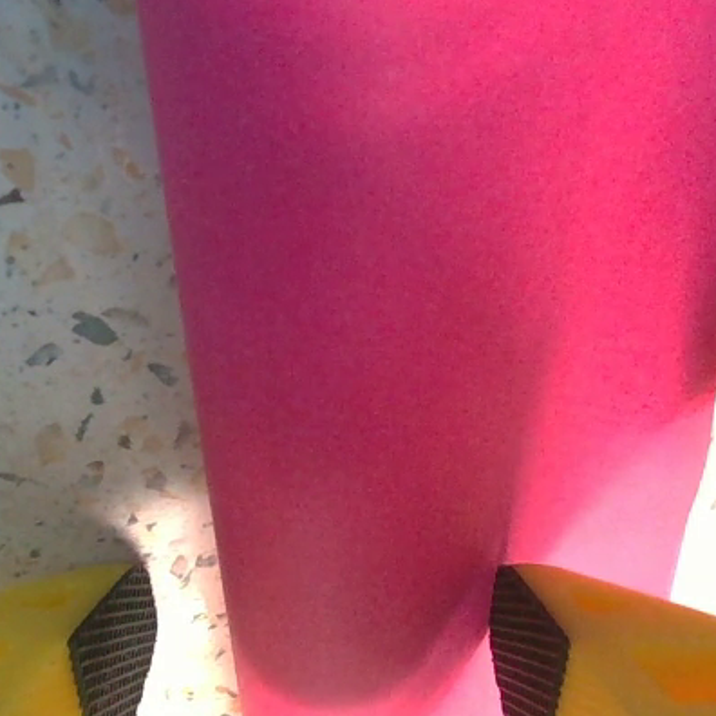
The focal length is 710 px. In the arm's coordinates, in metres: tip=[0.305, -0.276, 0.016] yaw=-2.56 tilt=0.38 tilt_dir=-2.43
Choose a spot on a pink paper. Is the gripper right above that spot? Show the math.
Pink paper: pixel (467, 132)
Spot straight below the gripper: (314, 585)
Gap right in the picture ≈ 0.019 m
Gap up in the picture ≈ 0.058 m
Picture right, in the arm's axes = (cos(yaw), sin(yaw)) = (cos(-2.56), sin(-2.56)) = (-0.836, -0.549)
Picture up, in the arm's axes = (-sin(yaw), cos(yaw)) = (0.549, -0.836)
Move = gap right · picture right + gap up · picture up = 0.019 · (-0.836, -0.549) + 0.058 · (0.549, -0.836) = (0.016, -0.059) m
New position = tip + move = (0.305, -0.276) + (0.016, -0.059) = (0.321, -0.335) m
Distance to move = √(0.016² + (-0.059)²) = 0.061 m
Lined up (within 0.02 m)? 0.061 ≥ 0.02, so no
